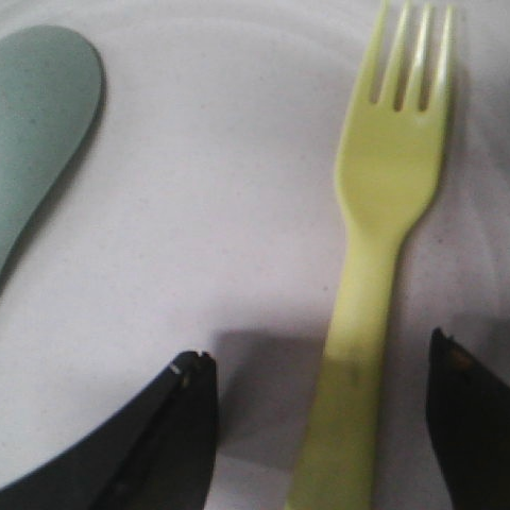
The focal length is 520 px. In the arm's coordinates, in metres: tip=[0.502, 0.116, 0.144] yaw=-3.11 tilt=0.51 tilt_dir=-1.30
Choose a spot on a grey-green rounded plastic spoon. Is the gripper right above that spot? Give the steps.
Grey-green rounded plastic spoon: pixel (36, 82)
Spot straight below the gripper: (324, 383)
Offset right in the picture ≈ -0.069 m
Offset up in the picture ≈ 0.074 m
Picture right, in the arm's axes = (cos(yaw), sin(yaw)) = (cos(-3.11), sin(-3.11)) = (-1.000, -0.032)
Picture up, in the arm's axes = (-sin(yaw), cos(yaw)) = (0.032, -1.000)
Move = offset right · picture right + offset up · picture up = -0.069 · (-1.000, -0.032) + 0.074 · (0.032, -1.000) = (0.071, -0.072) m
Goal = tip + move = (0.502, 0.116) + (0.071, -0.072) = (0.573, 0.044) m
Length of the move = √(0.071² + (-0.072)²) = 0.101 m
Lined up (within 0.02 m)? 0.101 ≥ 0.02, so no
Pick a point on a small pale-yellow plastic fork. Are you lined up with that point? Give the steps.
Small pale-yellow plastic fork: pixel (394, 132)
Spot straight below the gripper: (324, 383)
Offset right in the picture ≈ 0.019 m
Offset up in the picture ≈ 0.059 m
Picture right, in the arm's axes = (cos(yaw), sin(yaw)) = (cos(-3.11), sin(-3.11)) = (-1.000, -0.032)
Picture up, in the arm's axes = (-sin(yaw), cos(yaw)) = (0.032, -1.000)
Move = offset right · picture right + offset up · picture up = 0.019 · (-1.000, -0.032) + 0.059 · (0.032, -1.000) = (-0.017, -0.060) m
Goal = tip + move = (0.502, 0.116) + (-0.017, -0.060) = (0.485, 0.056) m
Length of the move = √((-0.017)² + (-0.060)²) = 0.062 m
Lined up (within 0.02 m)? 0.062 ≥ 0.02, so no
